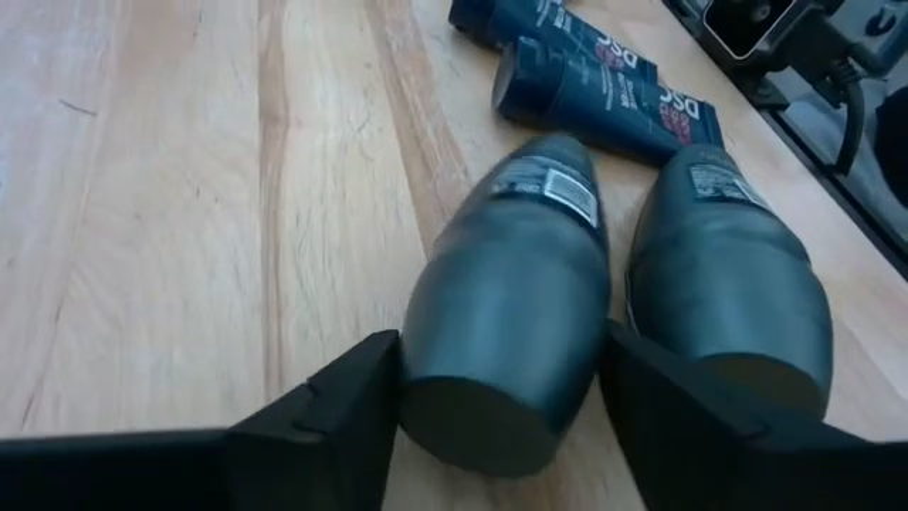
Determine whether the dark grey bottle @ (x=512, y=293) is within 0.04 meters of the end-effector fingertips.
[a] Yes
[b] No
a
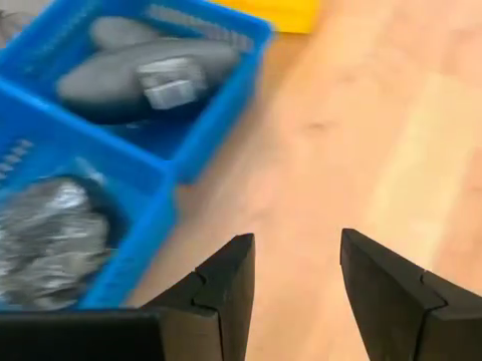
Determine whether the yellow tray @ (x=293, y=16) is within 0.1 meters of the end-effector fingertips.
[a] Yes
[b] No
b
